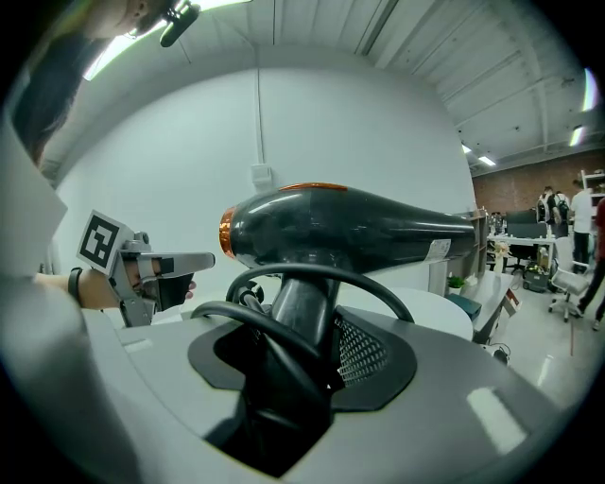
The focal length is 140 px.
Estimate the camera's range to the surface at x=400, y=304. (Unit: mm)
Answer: Around 79 millimeters.
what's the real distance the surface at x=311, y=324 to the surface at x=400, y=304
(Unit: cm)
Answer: Roughly 6.0 centimeters.
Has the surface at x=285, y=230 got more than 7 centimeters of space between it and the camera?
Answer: yes
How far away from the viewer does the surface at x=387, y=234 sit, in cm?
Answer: Somewhere near 9.9 centimeters.
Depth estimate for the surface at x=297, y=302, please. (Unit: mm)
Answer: 88 millimeters from the camera.
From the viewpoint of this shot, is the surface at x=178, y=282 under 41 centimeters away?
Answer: yes
